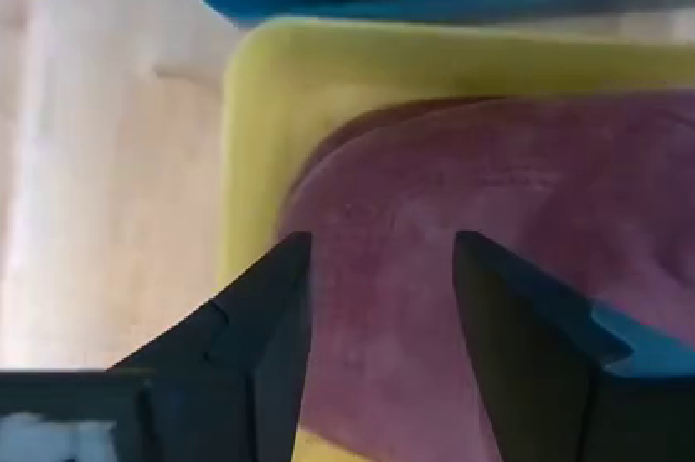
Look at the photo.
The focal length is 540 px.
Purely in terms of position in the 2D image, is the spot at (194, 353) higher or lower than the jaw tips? lower
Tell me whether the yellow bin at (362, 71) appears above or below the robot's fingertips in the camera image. above
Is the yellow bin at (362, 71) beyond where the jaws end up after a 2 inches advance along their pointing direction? yes
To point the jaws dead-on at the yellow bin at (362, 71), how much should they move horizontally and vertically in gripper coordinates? 0.2 inches to the left and 0.8 inches up
